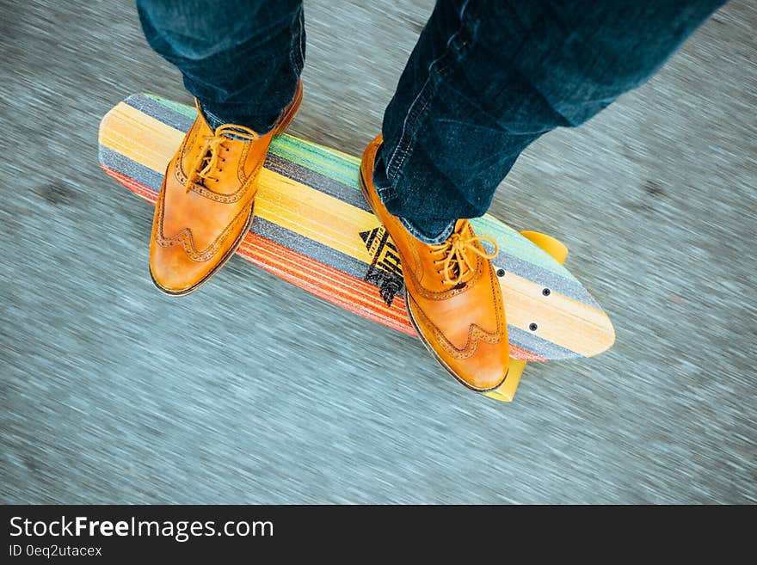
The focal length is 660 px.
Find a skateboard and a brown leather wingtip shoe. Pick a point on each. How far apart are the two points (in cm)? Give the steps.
Skateboard: pixel (357, 244), depth ≈ 75.7 cm
Brown leather wingtip shoe: pixel (450, 295), depth ≈ 69.7 cm
Difference in the image plane ≈ 11.6 cm
Depth difference = 75.7 − 69.7 = 6.0 cm
Straight-line distance = √(difference in the image plane² + depth difference²) = √(11.6² + 6.0²) = 13.1 cm
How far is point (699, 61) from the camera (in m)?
0.88
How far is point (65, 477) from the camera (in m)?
0.75
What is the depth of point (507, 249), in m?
0.77
